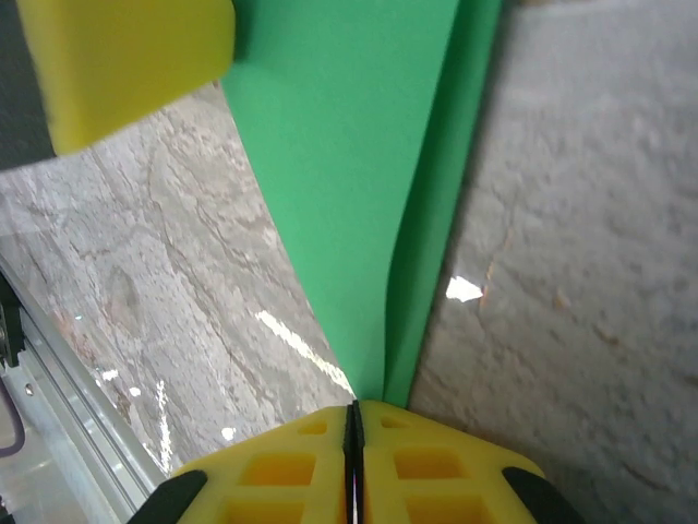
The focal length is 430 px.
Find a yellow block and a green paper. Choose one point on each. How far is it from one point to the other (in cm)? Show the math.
Yellow block: pixel (112, 59), depth ≈ 6.9 cm
Green paper: pixel (352, 95), depth ≈ 7.5 cm
Difference across the image ≈ 3.9 cm
Depth difference = 7.5 - 6.9 = 0.6 cm
Distance = sqrt(difference across the image^2 + depth difference^2) = sqrt(3.9^2 + 0.6^2) = 3.9 cm
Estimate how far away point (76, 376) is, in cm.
24.7
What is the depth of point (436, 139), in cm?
6.7
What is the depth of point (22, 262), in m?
0.274
